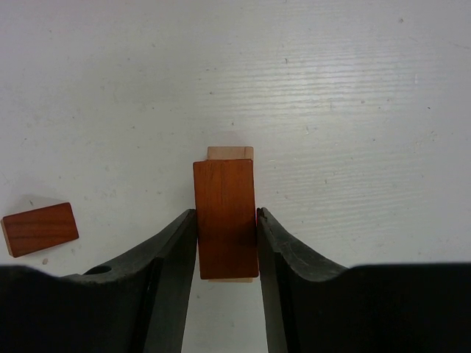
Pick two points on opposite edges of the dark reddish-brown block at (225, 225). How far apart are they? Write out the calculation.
Real size ≈ 5.8 cm
Opposite edges: (222, 160), (228, 278)
Apparent size = √((228 - 222)² + (278 - 160)²) = 118 px
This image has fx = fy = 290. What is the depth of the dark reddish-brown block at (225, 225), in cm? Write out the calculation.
Depth = focal length · real size / apparent size = 290 · 5.8 / 118 = 14.3 cm
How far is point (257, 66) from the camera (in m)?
0.214
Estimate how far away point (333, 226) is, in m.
0.214
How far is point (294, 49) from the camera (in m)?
0.212
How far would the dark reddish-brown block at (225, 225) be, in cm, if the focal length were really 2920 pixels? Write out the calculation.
Depth = focal length · real size / apparent size = 2920 · 5.8 / 118 = 143.5 cm
